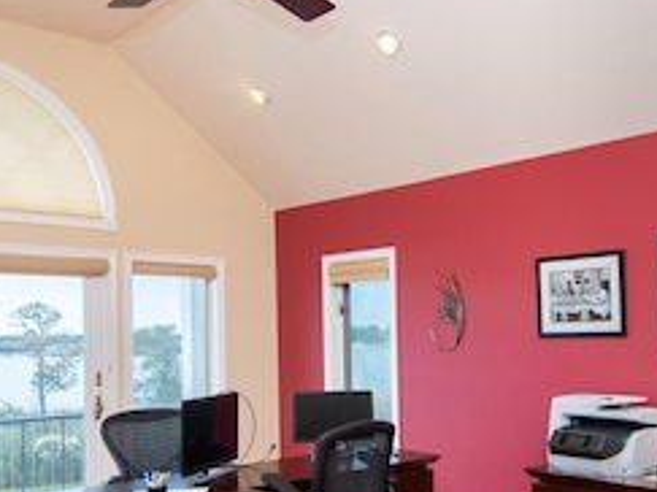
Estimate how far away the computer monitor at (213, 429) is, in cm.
338.3
